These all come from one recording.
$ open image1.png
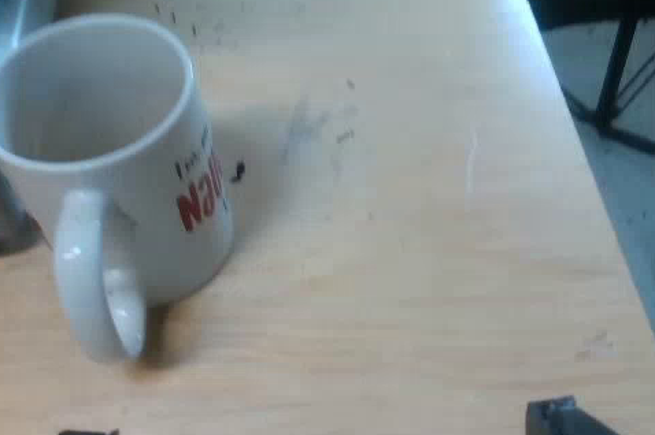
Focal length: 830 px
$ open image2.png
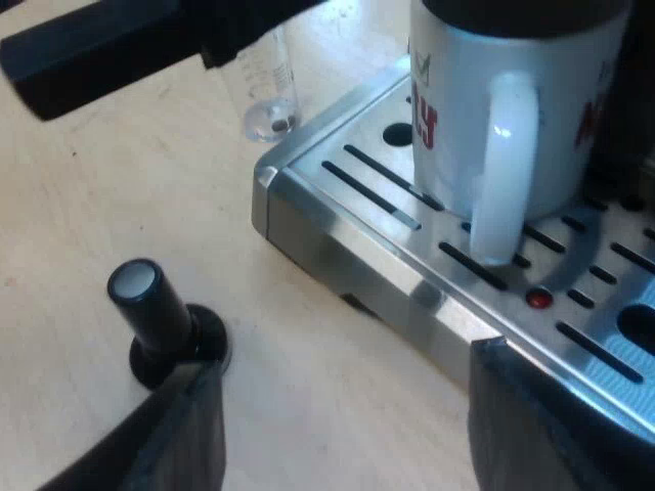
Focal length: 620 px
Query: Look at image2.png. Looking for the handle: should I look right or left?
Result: right
